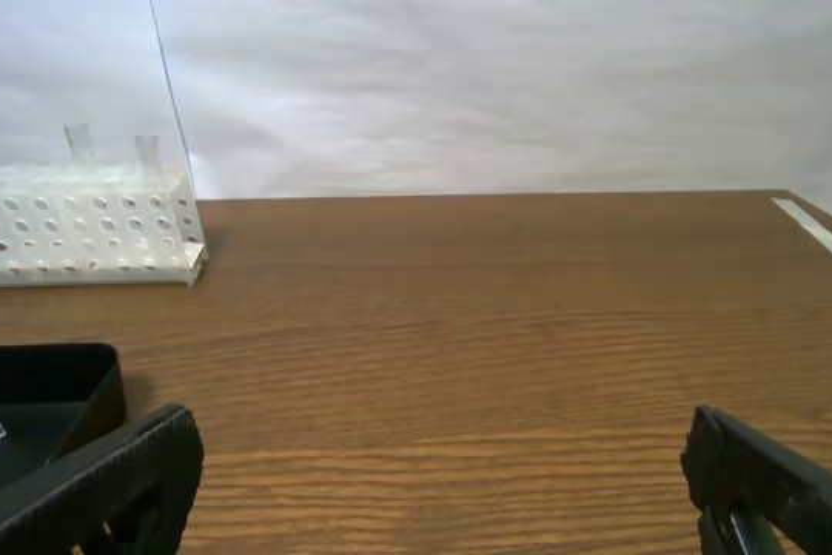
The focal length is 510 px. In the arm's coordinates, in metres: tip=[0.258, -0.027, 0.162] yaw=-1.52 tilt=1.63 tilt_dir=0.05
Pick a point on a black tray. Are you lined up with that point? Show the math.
Black tray: at (45, 386)
Spot straight below the gripper: below the image
Error right in the image ≈ -0.260 m
Error up in the image ≈ 0.152 m
Image right, in the arm's axes = (cos(yaw), sin(yaw)) = (cos(-1.52), sin(-1.52)) = (0.051, -0.999)
Image up, in the arm's axes = (-sin(yaw), cos(yaw)) = (0.999, 0.051)
Move = error right × image right + error up × image up = -0.260 × (0.051, -0.999) + 0.152 × (0.999, 0.051) = (0.139, 0.267) m
Target = tip + move = (0.258, -0.027) + (0.139, 0.267) = (0.397, 0.240) m
Distance to move = √(0.139² + 0.267²) = 0.301 m
Lined up (within 0.02 m)? 0.301 ≥ 0.02, so no
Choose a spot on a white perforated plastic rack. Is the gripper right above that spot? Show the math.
White perforated plastic rack: at (82, 222)
Spot straight below the gripper: below the image
Error right in the image ≈ -0.317 m
Error up in the image ≈ 0.291 m
Image right, in the arm's axes = (cos(yaw), sin(yaw)) = (cos(-1.52), sin(-1.52)) = (0.051, -0.999)
Image up, in the arm's axes = (-sin(yaw), cos(yaw)) = (0.999, 0.051)
Move = error right × image right + error up × image up = -0.317 × (0.051, -0.999) + 0.291 × (0.999, 0.051) = (0.275, 0.332) m
Target = tip + move = (0.258, -0.027) + (0.275, 0.332) = (0.533, 0.305) m
Distance to move = √(0.275² + 0.332²) = 0.431 m
Lined up (within 0.02 m)? 0.431 ≥ 0.02, so no
